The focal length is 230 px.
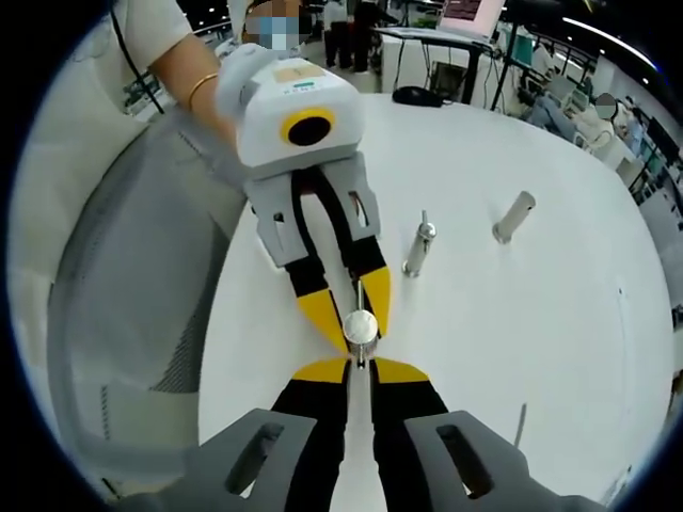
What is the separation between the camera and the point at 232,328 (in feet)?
0.599

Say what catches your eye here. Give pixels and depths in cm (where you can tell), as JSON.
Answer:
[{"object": "upright metal pin", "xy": [360, 325], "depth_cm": 11.8}, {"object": "loose cotter pin", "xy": [520, 425]}, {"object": "thin cotter pin", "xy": [360, 299]}]

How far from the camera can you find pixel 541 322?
167 millimetres

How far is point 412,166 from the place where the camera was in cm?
27.5

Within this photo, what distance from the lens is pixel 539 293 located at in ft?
0.598

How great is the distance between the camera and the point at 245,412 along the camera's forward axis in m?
0.145

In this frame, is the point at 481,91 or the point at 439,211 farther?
the point at 481,91

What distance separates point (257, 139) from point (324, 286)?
0.300ft

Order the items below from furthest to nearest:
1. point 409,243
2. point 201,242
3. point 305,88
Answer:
point 201,242 → point 409,243 → point 305,88

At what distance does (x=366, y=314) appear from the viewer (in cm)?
12.1

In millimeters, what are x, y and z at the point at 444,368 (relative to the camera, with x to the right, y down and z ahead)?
(75, 89, 160)

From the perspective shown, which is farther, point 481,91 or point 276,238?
point 481,91

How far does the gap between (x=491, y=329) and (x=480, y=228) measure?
0.112m

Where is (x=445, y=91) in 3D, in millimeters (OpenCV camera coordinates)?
(961, -1750, 1714)

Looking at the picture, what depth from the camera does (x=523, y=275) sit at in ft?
0.636

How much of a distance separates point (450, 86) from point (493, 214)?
7.787 feet

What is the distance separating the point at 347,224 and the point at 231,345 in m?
0.150

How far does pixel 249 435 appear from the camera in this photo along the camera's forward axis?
0.043m
